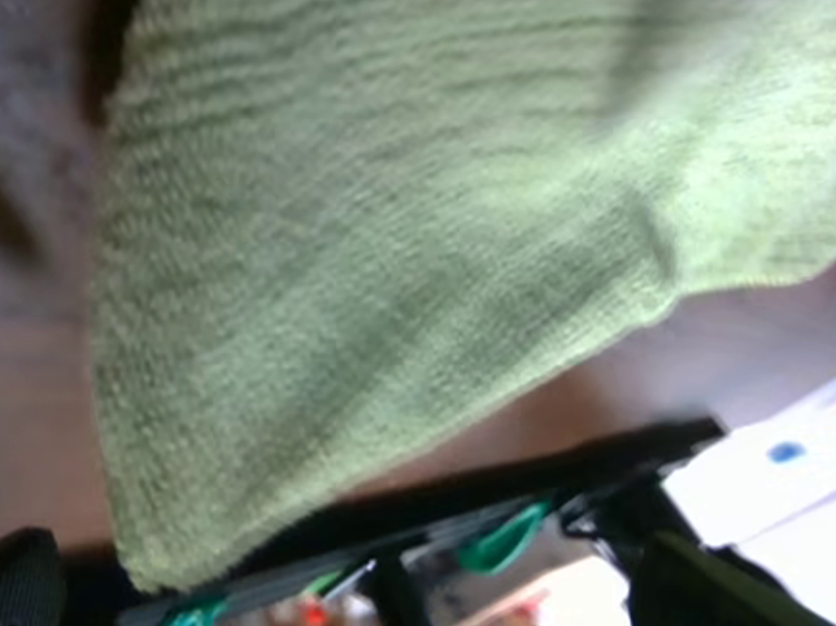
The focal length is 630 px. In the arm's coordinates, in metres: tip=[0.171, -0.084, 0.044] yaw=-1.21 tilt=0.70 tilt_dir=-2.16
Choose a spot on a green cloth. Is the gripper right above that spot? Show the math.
Green cloth: at (740, 133)
Spot straight below the gripper: (290, 468)
Error right in the picture ~ 0.141 m
Error up in the picture ~ -0.007 m (measured parallel to the ground, though from here the point appears above the landing spot)
Picture right, in the arm's axes = (cos(yaw), sin(yaw)) = (cos(-1.21), sin(-1.21)) = (0.353, -0.936)
Picture up, in the arm's axes = (-sin(yaw), cos(yaw)) = (0.936, 0.353)
Move = error right * picture right + error up * picture up = 0.141 * (0.353, -0.936) + (-0.007) * (0.936, 0.353) = (0.043, -0.134) m
New position = tip + move = (0.171, -0.084) + (0.043, -0.134) = (0.214, -0.218) m
Distance to move = sqrt(0.043**2 + (-0.134)**2) = 0.141 m
Lined up (within 0.02 m)? 0.141 >= 0.02, so no
